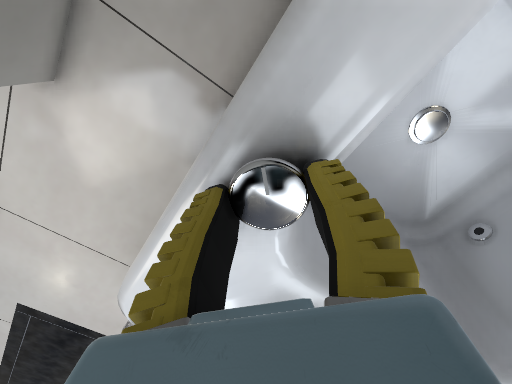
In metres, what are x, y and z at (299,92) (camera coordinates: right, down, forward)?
(0.023, -0.052, 0.122)

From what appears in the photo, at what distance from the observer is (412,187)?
1.368 ft

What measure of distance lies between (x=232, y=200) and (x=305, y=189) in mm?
42

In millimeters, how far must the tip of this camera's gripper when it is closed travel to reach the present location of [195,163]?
58

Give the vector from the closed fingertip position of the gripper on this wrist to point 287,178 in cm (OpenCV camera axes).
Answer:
(0.9, -1.1, -1.2)

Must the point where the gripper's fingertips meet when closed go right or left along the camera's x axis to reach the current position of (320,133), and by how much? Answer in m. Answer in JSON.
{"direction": "right", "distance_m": 0.028}

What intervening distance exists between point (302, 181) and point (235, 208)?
4.2 centimetres

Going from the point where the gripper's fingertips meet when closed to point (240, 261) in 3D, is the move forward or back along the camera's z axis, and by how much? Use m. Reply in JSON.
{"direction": "forward", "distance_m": 0.045}

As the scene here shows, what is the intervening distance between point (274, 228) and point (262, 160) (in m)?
0.045

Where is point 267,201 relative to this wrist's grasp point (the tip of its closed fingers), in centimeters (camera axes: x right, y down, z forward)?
(-0.1, 0.2, -0.4)

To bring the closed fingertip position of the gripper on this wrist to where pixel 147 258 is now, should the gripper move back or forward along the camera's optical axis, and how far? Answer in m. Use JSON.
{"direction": "forward", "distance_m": 0.052}

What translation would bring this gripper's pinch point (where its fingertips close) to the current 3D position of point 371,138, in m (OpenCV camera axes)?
(0.177, -0.089, 0.237)

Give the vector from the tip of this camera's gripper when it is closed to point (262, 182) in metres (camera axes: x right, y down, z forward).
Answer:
(-0.005, -0.009, -0.010)

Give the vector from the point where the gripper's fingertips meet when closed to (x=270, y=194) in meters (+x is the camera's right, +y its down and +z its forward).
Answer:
(0.000, -0.002, -0.007)

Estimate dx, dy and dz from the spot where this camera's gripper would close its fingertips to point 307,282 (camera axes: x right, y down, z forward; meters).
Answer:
(0.035, 0.073, 0.059)

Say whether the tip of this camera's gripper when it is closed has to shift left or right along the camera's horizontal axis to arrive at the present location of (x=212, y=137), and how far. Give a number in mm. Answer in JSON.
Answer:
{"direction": "left", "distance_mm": 35}

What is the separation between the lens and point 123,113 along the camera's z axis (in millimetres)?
514

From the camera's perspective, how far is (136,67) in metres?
0.468

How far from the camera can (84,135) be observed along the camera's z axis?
21.38 inches

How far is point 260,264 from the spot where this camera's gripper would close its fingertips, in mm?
70
